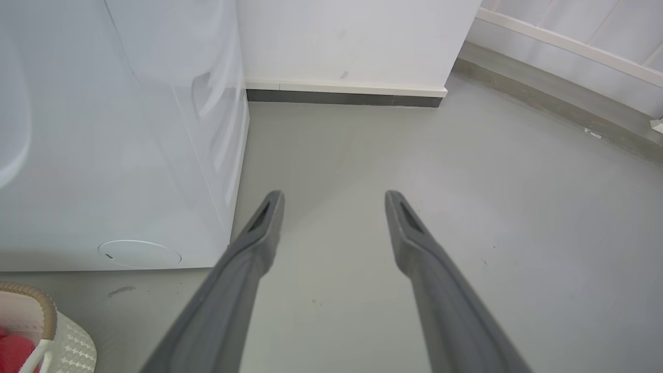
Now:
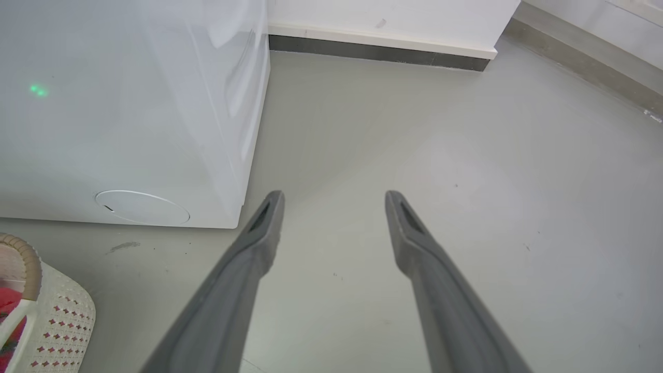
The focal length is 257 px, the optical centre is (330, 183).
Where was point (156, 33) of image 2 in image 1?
[160, 126]
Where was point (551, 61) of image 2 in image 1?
[498, 93]
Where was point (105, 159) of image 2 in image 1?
[111, 215]
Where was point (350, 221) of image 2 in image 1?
[326, 251]
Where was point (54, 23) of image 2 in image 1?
[83, 124]
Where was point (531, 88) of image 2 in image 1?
[481, 119]
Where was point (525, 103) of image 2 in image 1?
[477, 132]
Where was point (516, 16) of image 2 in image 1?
[462, 57]
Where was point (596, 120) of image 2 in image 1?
[540, 142]
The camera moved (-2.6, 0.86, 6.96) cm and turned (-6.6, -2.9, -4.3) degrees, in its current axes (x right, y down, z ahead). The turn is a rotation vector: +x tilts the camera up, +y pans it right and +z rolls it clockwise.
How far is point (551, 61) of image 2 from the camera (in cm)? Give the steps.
Match in image 1: (498, 93)
Lens distortion: too large to triangulate
Depth by eye ≈ 92.7 cm
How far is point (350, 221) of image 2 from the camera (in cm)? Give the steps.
Match in image 1: (326, 251)
Lens distortion: small
Without the rotation = (326, 251) rotated by (6.6, 2.9, 4.3) degrees = (335, 220)
Shift in x = 335 - 350 = -15 px
Pixels from centre = 335 - 330 = 5 px
Depth = (focal length * move right - pixels from centre * move ahead) / shift = (257 * (-2.6) - 5 * 6.96) / (-15) = (-668.2 - 34.8) / (-15) = -703 / (-15) = 46.9 cm
